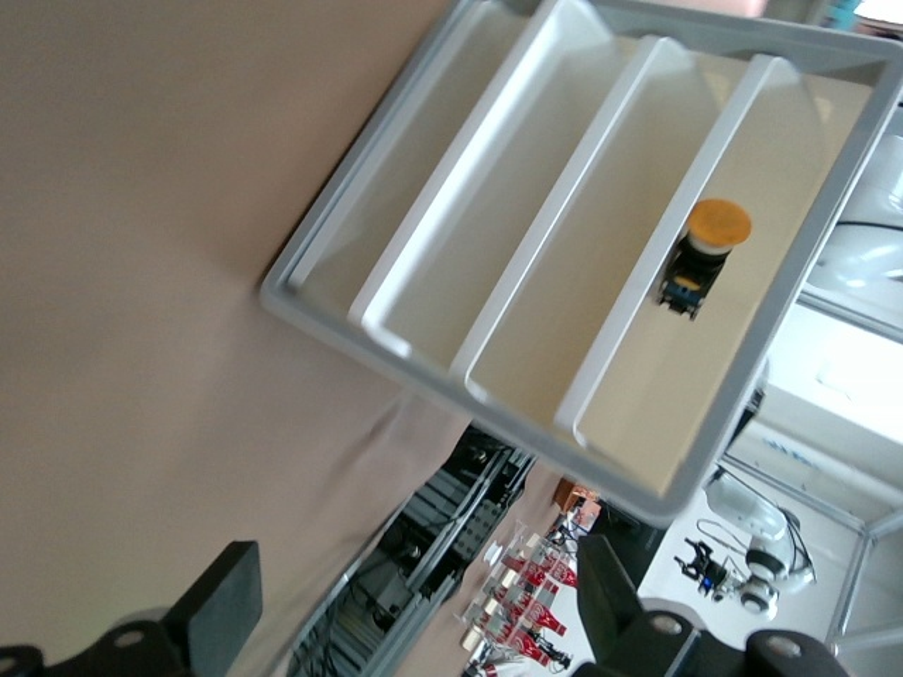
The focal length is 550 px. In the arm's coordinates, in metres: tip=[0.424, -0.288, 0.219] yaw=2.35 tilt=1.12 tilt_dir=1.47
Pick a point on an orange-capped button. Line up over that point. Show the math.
Orange-capped button: pixel (707, 255)
Spot straight below the gripper: (40, 263)
Offset right in the picture ~ 0.265 m
Offset up in the picture ~ -0.059 m
Picture right, in the arm's axes = (cos(yaw), sin(yaw)) = (cos(2.35), sin(2.35)) = (-0.703, 0.711)
Picture up, in the arm's axes = (-sin(yaw), cos(yaw)) = (-0.711, -0.703)
Move = offset right * picture right + offset up * picture up = 0.265 * (-0.703, 0.711) + (-0.059) * (-0.711, -0.703) = (-0.144, 0.230) m
Target = tip + move = (0.424, -0.288) + (-0.144, 0.230) = (0.280, -0.058) m
Distance to move = sqrt((-0.144)**2 + 0.230**2) = 0.271 m
Lined up already (within 0.02 m)? 0.271 >= 0.02, so no
